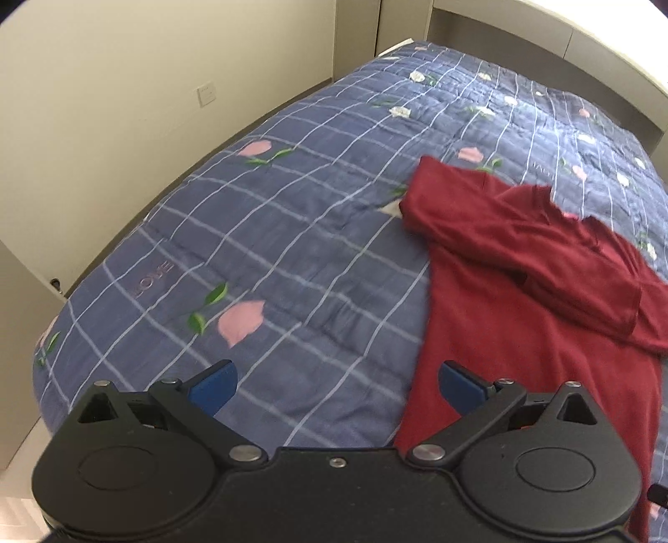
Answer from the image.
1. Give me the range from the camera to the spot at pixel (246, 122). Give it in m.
1.322 meters
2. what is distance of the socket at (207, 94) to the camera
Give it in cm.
102.7 centimeters
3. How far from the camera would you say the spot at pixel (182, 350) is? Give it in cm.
27.4 centimeters
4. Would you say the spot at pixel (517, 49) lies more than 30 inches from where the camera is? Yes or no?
yes
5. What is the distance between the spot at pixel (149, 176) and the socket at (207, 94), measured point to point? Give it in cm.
41.3 centimeters
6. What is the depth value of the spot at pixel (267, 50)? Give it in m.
1.133 meters
